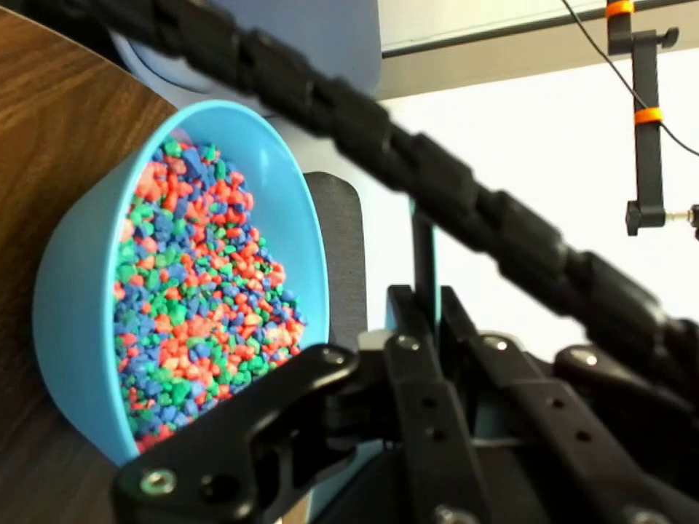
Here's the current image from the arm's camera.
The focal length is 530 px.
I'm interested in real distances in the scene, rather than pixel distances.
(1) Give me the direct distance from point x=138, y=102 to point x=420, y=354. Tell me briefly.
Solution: Straight line: 20.8 cm.
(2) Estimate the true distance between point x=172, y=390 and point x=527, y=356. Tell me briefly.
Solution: Straight line: 15.2 cm.
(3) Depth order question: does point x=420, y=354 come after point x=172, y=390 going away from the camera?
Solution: no
